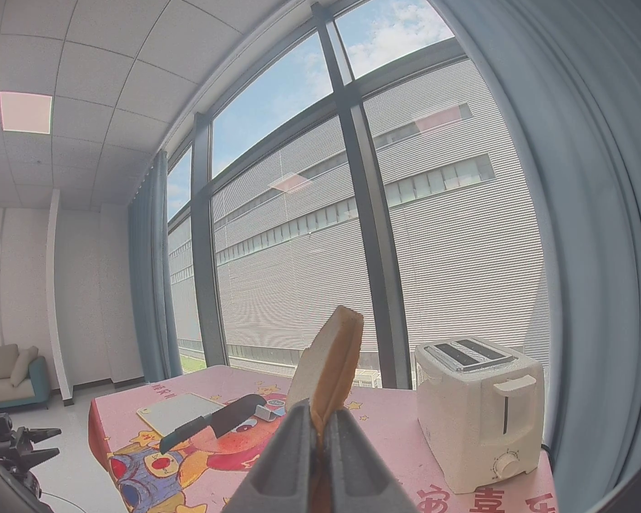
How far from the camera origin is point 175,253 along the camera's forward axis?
2284 millimetres

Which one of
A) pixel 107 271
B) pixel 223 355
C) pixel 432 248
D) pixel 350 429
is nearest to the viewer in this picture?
pixel 350 429

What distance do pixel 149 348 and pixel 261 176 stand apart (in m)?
2.272

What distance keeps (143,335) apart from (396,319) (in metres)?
3.018

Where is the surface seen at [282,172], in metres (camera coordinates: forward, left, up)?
(1.403, 0.231, 0.513)

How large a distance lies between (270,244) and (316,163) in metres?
0.557

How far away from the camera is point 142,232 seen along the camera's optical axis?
2.488 meters

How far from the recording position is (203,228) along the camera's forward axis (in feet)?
6.108

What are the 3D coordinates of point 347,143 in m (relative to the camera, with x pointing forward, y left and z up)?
(1.015, -0.119, 0.507)

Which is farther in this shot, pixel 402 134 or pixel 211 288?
pixel 211 288

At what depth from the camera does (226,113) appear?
1.924 meters

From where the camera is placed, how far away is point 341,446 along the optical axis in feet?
0.189

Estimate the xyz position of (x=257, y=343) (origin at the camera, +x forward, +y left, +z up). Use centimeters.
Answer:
(150.5, 42.9, -58.3)

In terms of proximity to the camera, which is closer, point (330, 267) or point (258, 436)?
point (258, 436)

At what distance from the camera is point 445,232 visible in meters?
0.859

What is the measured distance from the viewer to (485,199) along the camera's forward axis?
0.765m

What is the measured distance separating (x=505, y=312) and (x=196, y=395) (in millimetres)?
1105

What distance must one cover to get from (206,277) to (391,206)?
1.508 meters

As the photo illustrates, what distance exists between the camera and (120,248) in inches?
119.81

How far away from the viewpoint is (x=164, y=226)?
2226 millimetres

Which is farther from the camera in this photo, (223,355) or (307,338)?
(223,355)

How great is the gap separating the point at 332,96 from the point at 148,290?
2.486 meters

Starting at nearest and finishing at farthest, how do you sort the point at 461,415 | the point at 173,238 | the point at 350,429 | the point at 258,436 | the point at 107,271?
the point at 350,429, the point at 461,415, the point at 258,436, the point at 173,238, the point at 107,271
